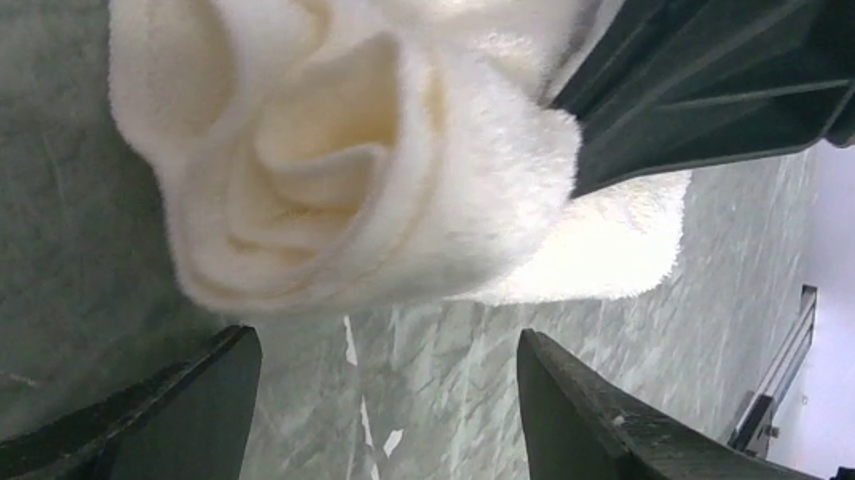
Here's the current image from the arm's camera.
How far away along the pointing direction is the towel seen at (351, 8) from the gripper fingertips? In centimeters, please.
around 5 centimeters

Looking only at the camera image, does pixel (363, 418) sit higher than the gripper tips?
no

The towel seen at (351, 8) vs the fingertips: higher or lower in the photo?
higher

